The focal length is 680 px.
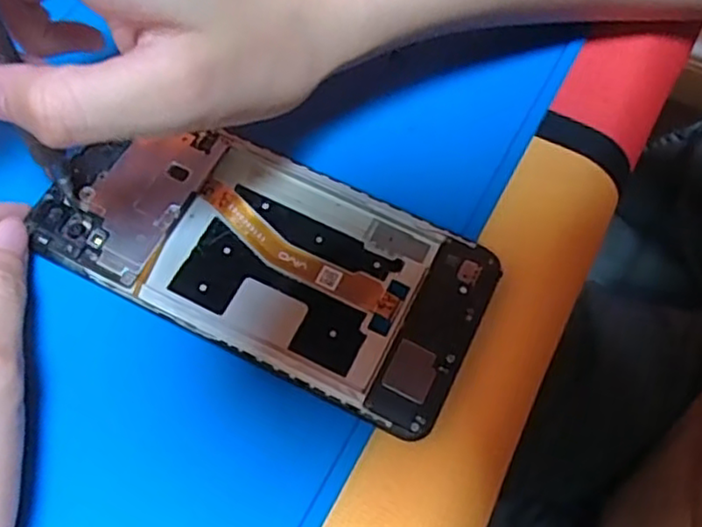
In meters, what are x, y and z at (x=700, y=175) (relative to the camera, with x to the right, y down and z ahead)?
(0.285, -0.072, 0.555)

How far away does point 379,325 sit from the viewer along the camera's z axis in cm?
22.5

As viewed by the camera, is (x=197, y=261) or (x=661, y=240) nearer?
(x=197, y=261)

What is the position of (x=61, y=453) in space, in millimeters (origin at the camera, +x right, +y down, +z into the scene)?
(-89, 59, 210)

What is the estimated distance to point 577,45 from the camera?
0.922 feet

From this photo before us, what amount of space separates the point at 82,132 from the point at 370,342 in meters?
0.109

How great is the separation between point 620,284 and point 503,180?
0.387m

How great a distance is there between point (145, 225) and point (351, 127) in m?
0.085

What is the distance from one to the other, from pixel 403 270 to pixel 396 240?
12 millimetres

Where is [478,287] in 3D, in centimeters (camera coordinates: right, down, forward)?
(4.2, 0.8, 22.7)

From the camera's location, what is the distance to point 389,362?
21.4cm

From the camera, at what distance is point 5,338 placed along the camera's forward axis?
191 mm

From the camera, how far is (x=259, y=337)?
0.221m

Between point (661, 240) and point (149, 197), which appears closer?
point (149, 197)

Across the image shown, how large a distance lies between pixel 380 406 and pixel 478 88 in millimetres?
135

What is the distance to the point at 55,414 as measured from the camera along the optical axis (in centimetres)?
21.4

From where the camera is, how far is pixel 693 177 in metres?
0.557

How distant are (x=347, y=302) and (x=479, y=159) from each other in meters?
0.078

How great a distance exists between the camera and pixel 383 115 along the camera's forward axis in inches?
10.36

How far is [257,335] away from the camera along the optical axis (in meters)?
0.221

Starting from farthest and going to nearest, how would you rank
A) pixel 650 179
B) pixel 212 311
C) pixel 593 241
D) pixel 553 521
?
pixel 650 179, pixel 553 521, pixel 593 241, pixel 212 311

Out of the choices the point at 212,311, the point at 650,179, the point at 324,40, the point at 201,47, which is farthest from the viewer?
the point at 650,179

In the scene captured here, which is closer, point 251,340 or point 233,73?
point 233,73
